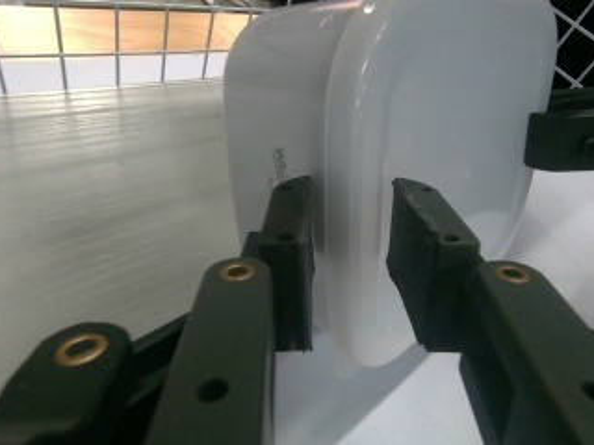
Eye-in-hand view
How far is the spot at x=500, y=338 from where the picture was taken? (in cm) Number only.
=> 6.0
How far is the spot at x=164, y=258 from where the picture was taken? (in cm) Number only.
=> 16.5
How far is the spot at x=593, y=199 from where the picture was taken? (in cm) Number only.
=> 34.5
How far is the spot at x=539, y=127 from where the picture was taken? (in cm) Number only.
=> 15.6
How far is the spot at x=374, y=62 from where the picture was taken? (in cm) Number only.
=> 9.6
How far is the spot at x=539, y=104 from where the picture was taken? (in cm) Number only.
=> 16.0
